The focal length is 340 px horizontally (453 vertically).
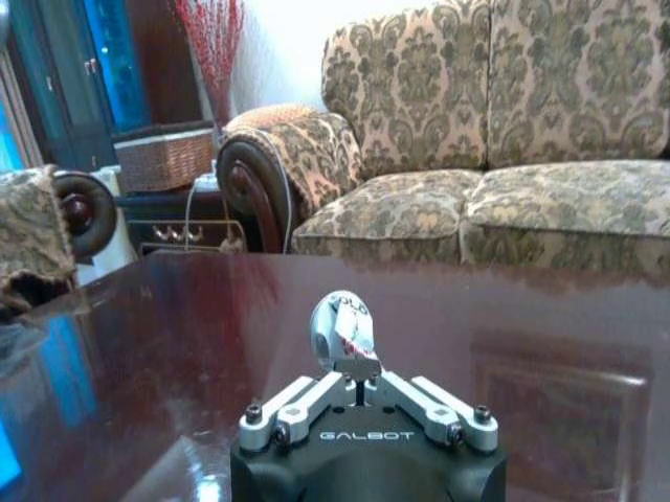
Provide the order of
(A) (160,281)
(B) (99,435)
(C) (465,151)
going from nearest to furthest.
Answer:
(B) (99,435) < (A) (160,281) < (C) (465,151)

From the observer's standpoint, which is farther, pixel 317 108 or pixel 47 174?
pixel 317 108

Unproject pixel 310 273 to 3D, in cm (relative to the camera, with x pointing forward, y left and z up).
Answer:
(61.6, 5.0, -2.2)

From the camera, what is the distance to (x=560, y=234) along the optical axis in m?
0.760

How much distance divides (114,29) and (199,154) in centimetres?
104.4

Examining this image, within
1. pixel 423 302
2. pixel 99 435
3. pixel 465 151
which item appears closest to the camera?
pixel 99 435

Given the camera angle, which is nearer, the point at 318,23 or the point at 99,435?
the point at 99,435

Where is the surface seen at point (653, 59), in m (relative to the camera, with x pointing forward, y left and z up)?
(1.085, -1.013, 0.477)

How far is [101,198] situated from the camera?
1077mm

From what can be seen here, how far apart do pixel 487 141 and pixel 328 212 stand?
69.1cm

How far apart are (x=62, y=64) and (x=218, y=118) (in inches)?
51.54

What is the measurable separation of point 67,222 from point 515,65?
1.554 metres

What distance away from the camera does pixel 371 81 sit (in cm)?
151.5

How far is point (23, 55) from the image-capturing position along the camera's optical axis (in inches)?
102.18

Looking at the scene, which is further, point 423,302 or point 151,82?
point 151,82

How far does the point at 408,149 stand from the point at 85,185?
117.5cm

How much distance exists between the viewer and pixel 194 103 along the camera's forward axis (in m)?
2.377

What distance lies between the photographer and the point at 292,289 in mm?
564

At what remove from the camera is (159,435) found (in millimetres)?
311

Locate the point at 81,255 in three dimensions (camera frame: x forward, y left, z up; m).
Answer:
(1.003, 0.763, 0.004)

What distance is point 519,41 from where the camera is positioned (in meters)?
1.254

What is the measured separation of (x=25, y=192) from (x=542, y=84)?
1665 millimetres

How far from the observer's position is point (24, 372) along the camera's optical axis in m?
0.437
